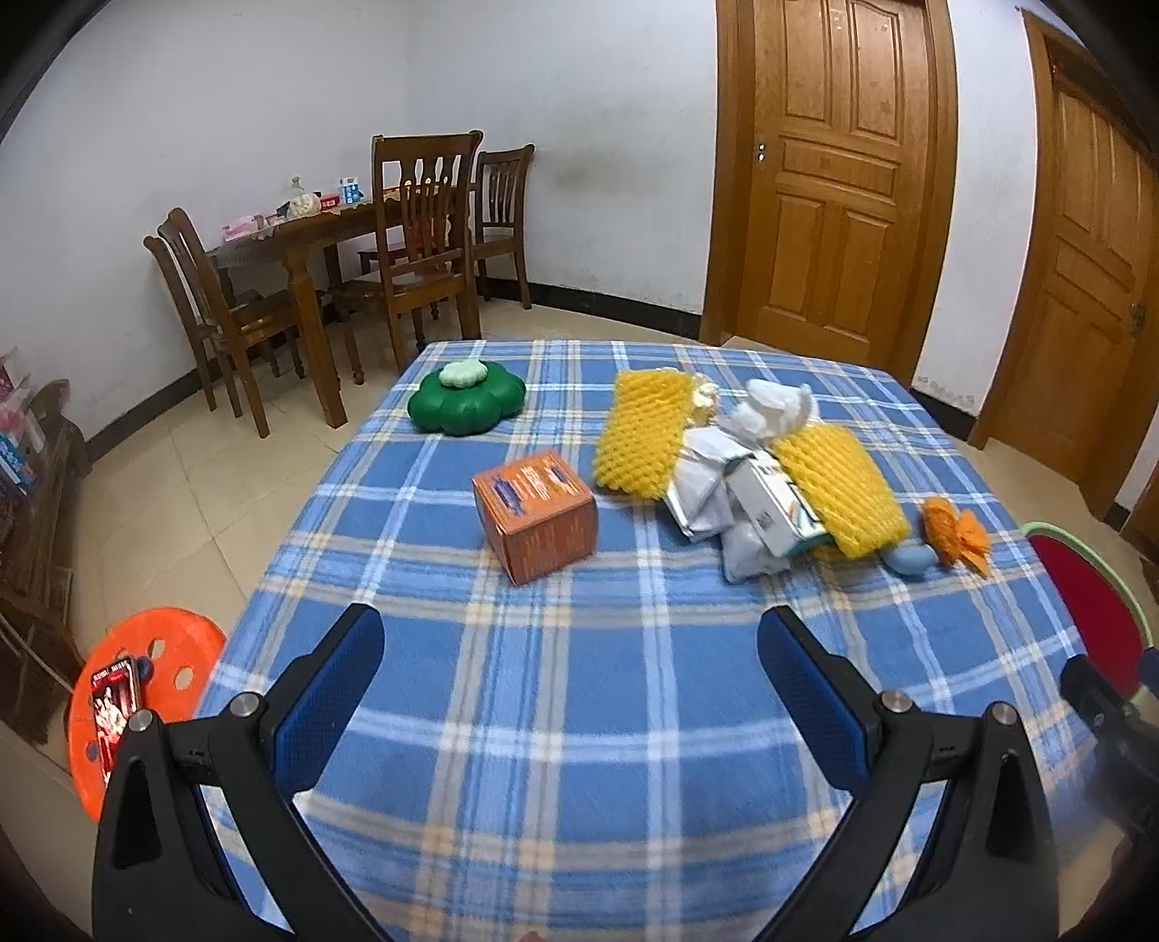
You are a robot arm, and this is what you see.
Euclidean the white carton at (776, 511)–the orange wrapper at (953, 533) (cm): 15.6
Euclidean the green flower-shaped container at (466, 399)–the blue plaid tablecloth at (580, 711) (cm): 23.6
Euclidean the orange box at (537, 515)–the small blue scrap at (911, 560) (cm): 22.0
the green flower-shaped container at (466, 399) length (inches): 3.8
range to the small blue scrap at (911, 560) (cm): 20.6
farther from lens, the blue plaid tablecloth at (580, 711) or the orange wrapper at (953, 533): orange wrapper
